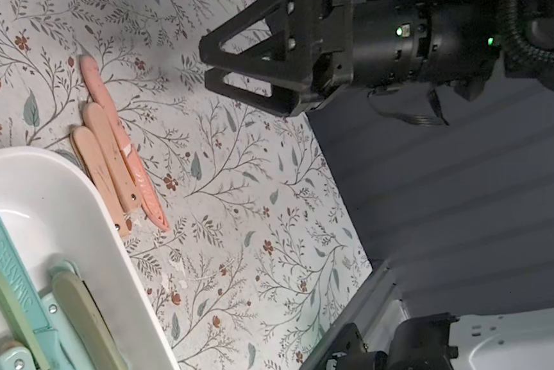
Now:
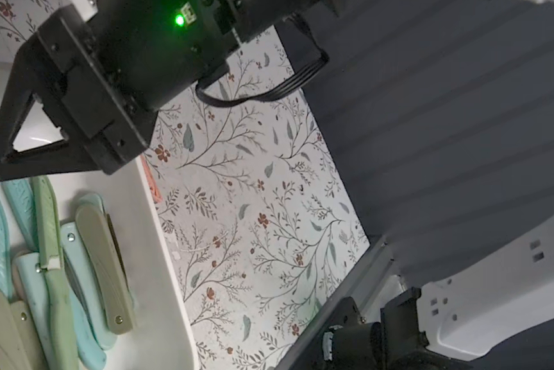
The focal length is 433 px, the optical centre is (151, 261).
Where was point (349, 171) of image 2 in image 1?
[353, 196]
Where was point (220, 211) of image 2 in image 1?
[227, 238]
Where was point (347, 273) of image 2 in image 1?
[350, 299]
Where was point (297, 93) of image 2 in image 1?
[305, 119]
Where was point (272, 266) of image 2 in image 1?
[277, 293]
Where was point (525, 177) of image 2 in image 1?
[527, 208]
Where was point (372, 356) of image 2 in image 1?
out of view
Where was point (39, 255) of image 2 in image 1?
moved
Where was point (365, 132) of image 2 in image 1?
[368, 158]
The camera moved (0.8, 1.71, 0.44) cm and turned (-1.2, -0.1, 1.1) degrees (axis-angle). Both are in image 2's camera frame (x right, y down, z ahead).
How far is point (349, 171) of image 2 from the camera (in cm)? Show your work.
Match in image 1: (353, 196)
Lens distortion: small, but non-square pixels can throw off triangulation
Depth by eye ≈ 74.0 cm
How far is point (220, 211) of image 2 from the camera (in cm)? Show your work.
Match in image 1: (227, 238)
Lens distortion: small
Without the rotation = (227, 238) rotated by (1.2, 0.1, -1.1) degrees = (227, 227)
Disparity in y = 227 − 211 = 16 px
Pixels from centre = 227 − 261 = -34 px
Depth = (focal length × move down − pixels from centre × move ahead) / disparity = (433 × 1.71 − (-34) × 0.44) / 16 = (740.43 − (-14.96)) / 16 = 755.39 / 16 = 47.2 cm
